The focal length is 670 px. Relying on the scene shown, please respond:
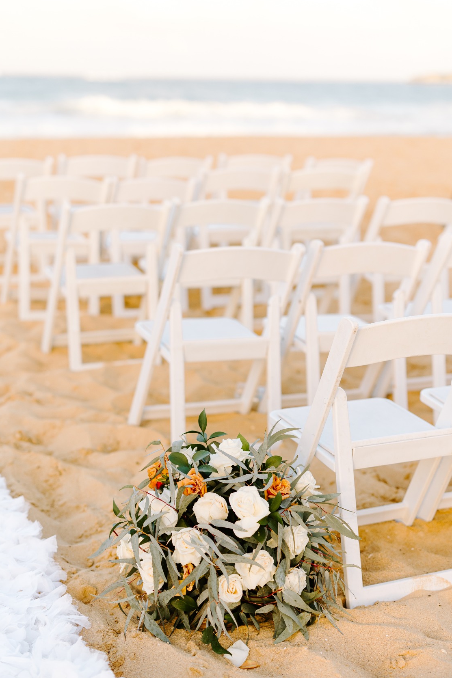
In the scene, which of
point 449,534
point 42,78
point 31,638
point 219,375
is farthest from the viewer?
point 42,78

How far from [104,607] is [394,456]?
2.97 feet

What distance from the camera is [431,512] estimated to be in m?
2.31

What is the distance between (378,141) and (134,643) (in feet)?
50.1

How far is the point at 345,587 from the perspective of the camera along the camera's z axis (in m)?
1.85

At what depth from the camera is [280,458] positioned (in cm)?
173

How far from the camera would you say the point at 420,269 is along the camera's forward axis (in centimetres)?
285

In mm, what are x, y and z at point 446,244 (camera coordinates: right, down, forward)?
(950, -409, 2886)

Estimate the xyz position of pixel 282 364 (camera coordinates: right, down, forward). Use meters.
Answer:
(0.25, 0.11, 2.93)

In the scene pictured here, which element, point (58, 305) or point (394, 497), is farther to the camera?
point (58, 305)

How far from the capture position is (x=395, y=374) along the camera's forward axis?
2.97 meters

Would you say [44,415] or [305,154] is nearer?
[44,415]

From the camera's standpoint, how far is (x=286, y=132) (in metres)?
20.1

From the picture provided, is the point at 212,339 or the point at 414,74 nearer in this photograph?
the point at 212,339

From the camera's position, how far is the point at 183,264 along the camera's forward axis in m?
2.65

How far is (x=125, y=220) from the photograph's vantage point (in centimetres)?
352

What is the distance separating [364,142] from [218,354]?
1371cm

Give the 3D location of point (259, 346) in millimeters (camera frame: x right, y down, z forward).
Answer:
(138, 29, 2761)

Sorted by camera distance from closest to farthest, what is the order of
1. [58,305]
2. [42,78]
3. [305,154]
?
[58,305], [305,154], [42,78]

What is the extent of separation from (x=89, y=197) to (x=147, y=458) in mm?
2144

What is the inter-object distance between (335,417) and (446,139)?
16476 millimetres

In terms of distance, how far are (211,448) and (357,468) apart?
41 cm

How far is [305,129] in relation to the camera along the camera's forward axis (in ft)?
68.7
